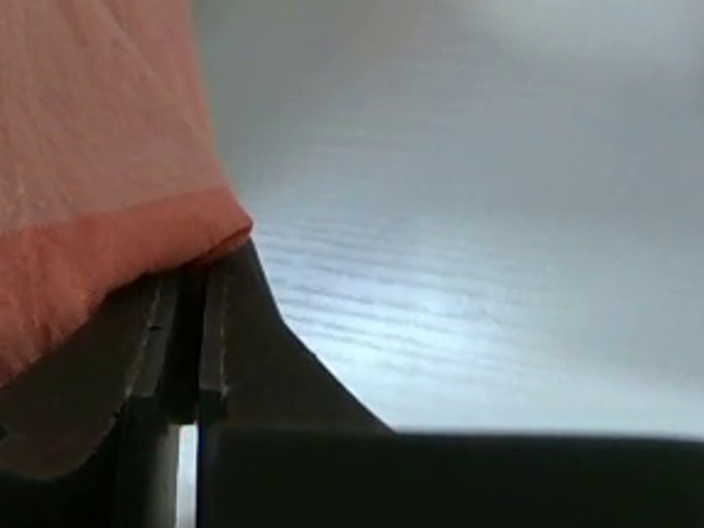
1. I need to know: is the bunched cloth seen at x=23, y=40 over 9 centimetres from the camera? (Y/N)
Y
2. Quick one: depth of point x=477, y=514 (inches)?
Approximately 1.3 inches
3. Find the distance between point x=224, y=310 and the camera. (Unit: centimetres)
Approximately 10.9 centimetres
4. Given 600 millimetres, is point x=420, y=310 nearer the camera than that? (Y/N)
Y
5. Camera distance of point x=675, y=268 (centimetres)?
Approximately 23.0 centimetres
